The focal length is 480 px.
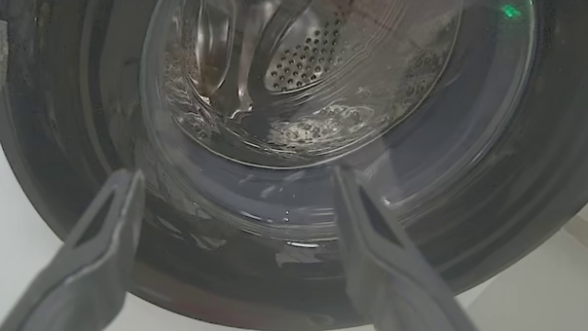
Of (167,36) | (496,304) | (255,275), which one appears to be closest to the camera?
(167,36)

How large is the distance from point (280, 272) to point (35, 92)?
0.886 feet

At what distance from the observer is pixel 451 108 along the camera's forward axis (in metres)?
0.451

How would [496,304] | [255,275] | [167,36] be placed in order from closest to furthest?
1. [167,36]
2. [255,275]
3. [496,304]

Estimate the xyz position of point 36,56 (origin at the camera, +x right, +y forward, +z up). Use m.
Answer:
(-0.171, 0.300, 0.072)

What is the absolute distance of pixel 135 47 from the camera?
336 mm

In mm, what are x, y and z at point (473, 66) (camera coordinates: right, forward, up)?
(153, 423, 85)

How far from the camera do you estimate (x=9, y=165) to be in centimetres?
34.0

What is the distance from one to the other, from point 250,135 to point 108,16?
0.186 metres

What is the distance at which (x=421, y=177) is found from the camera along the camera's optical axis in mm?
472

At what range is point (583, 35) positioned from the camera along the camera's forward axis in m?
0.372

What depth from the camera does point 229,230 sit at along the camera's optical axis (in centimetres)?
44.0

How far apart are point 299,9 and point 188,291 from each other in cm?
27.3

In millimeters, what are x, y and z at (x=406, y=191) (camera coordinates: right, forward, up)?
(108, 476, -25)

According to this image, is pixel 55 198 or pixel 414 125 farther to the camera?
pixel 414 125

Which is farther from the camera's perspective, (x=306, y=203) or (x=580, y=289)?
(x=580, y=289)

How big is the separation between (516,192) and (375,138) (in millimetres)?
136

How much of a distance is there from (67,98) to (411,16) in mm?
286

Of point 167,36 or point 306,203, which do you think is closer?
point 167,36

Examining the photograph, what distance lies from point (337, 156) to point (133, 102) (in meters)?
0.221

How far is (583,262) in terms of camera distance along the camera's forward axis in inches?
59.90

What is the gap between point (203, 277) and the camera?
0.441 metres

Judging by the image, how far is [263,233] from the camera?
0.454m
